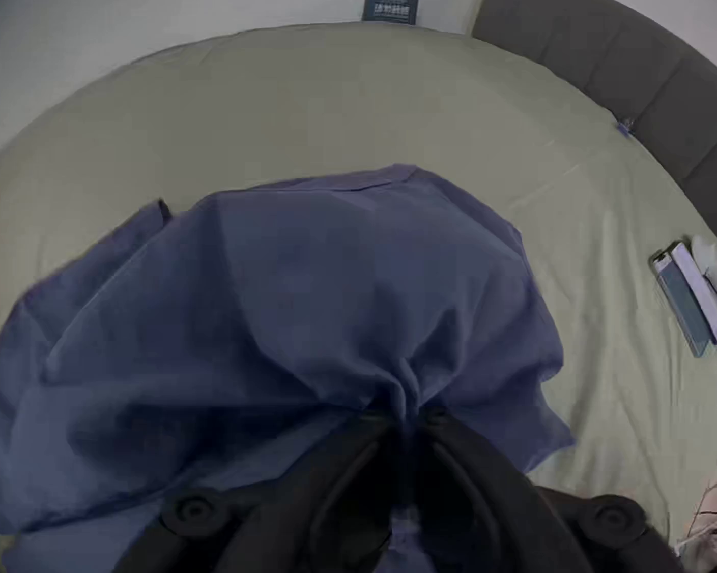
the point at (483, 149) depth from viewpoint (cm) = 25.3
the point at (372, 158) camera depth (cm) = 22.4
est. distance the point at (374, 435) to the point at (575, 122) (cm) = 53.7
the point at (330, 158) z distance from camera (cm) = 21.9
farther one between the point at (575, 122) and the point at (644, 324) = point at (575, 122)
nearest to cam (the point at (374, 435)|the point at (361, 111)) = point at (374, 435)
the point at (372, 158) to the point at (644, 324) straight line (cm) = 28.9
